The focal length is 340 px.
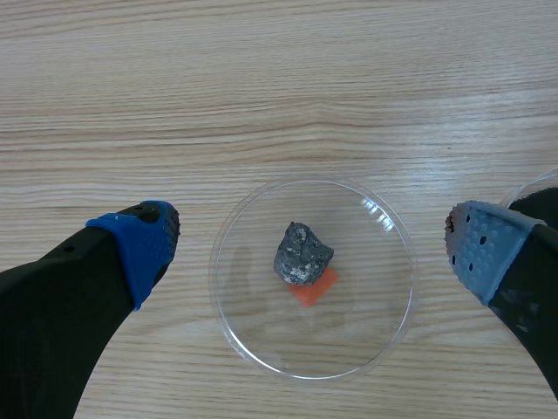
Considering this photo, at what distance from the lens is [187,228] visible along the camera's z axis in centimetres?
17.9

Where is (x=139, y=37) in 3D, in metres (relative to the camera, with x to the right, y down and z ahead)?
(-0.088, -0.110, 0.210)

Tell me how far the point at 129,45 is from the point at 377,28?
14.9 cm

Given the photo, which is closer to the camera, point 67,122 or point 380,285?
point 380,285

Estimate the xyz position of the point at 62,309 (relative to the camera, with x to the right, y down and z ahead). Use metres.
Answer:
(-0.045, 0.019, 0.069)

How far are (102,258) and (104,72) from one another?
17.2 centimetres

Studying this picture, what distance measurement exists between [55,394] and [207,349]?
0.333 feet

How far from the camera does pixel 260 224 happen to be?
0.575 ft

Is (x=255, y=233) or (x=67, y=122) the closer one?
(x=255, y=233)

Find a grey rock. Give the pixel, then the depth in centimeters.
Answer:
(303, 252), 14.9 centimeters

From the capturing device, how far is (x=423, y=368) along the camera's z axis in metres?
0.15

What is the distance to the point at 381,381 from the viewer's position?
153 mm

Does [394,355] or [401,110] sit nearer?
[394,355]

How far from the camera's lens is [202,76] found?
0.651 ft

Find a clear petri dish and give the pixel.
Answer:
(252, 345)

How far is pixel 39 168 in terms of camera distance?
7.78 inches

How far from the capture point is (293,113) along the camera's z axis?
187 millimetres

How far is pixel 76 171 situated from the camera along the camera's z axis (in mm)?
194
